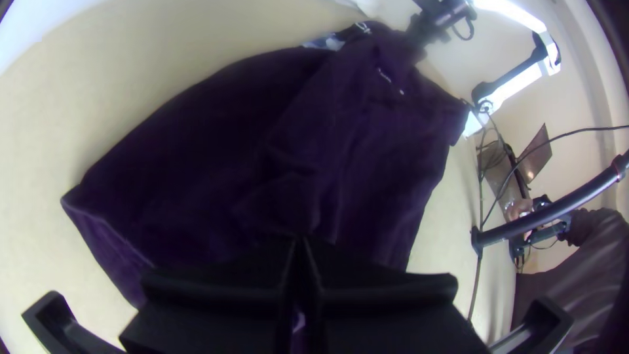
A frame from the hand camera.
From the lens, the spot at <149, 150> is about 140 mm away.
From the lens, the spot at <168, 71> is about 176 mm away.
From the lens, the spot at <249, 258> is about 67 mm away.
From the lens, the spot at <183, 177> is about 143 mm away.
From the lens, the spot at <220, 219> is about 138 mm away.
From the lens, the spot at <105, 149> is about 126 mm away.
